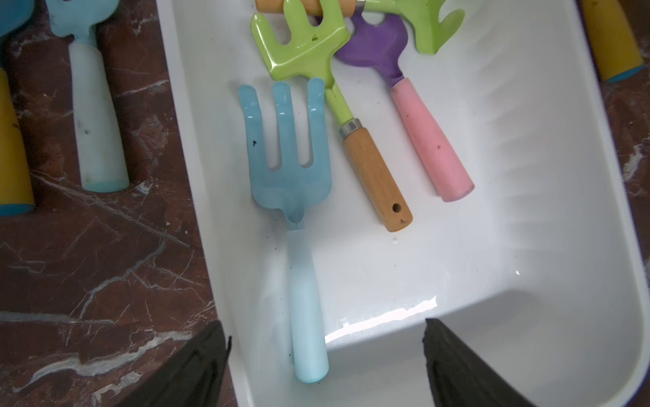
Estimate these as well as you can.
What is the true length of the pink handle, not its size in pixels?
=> 10.1 centimeters
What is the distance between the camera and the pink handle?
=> 18.0 centimeters
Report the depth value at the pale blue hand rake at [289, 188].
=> 18.4 centimeters
